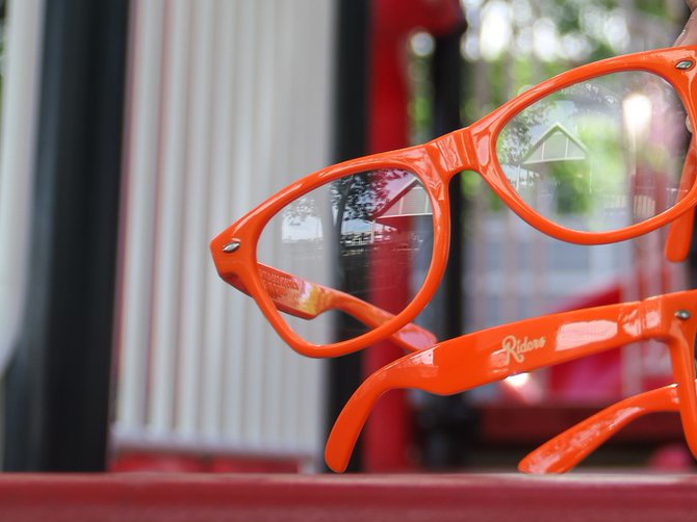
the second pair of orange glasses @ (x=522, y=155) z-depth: 567 millimetres.
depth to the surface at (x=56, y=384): 829 millimetres.
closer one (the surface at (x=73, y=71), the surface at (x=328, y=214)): The surface at (x=328, y=214).
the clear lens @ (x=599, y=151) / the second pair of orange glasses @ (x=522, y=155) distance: 63 millimetres.
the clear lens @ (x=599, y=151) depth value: 626 millimetres.
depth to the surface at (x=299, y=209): 550 millimetres.
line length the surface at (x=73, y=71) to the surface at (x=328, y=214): 338 millimetres.
